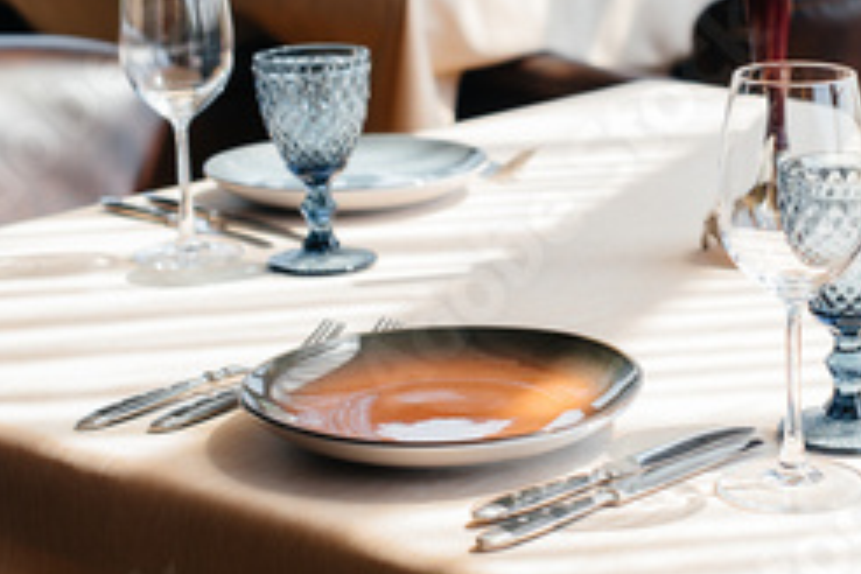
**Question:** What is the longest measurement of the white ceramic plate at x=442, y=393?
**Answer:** 0.7 ft.

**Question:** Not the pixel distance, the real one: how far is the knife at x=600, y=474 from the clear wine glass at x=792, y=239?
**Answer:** 0.5 ft.

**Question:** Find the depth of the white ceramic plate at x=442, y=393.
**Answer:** 5.3 ft.

